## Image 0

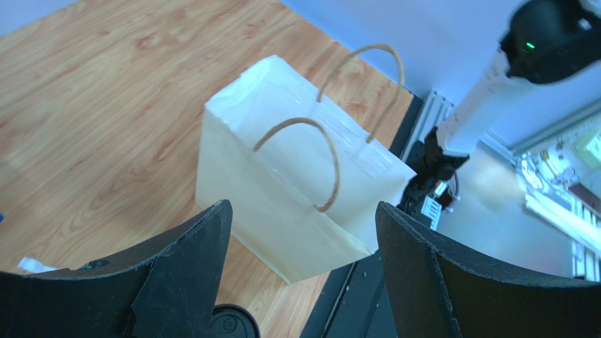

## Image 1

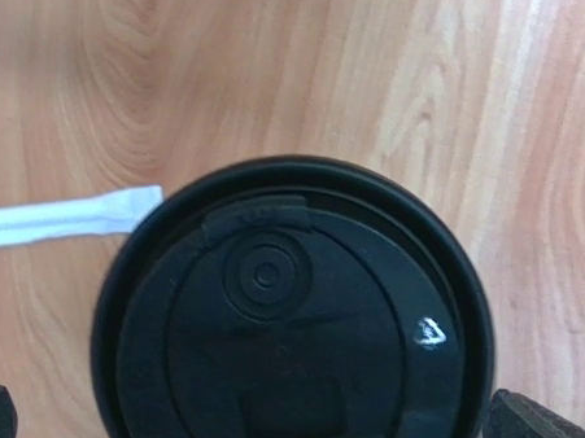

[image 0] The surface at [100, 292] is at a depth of 5.4 cm.
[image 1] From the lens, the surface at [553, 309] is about 27.2 cm away.
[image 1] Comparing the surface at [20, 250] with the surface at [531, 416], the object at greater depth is the surface at [20, 250].
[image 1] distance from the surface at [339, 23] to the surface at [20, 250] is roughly 12.6 cm
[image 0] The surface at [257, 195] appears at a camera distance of 34.3 cm.
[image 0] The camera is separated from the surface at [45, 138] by 47.8 cm.
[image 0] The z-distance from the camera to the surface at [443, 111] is 84.3 cm.
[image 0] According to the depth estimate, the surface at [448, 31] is 73.5 cm from the camera.
